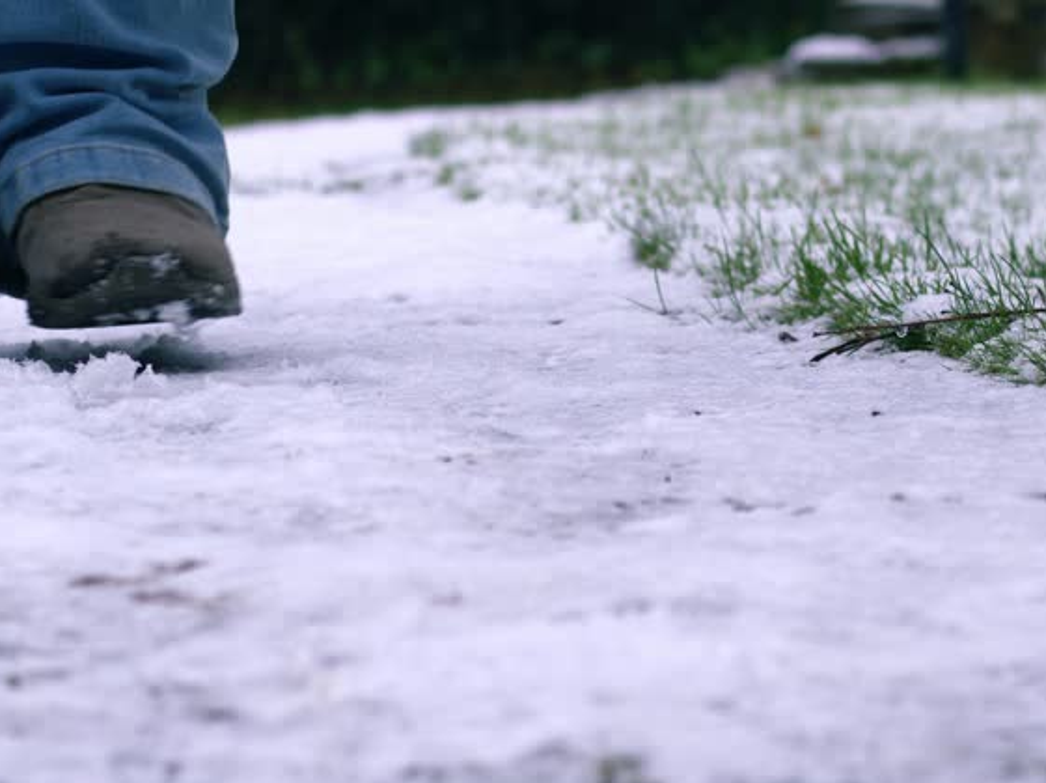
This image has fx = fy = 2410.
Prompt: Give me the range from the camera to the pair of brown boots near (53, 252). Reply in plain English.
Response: The camera sees the pair of brown boots near (53, 252) at a depth of 4.1ft.

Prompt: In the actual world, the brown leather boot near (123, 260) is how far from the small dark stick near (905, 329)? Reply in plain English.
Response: A straight line from the brown leather boot near (123, 260) to the small dark stick near (905, 329) would be 1.4ft long.

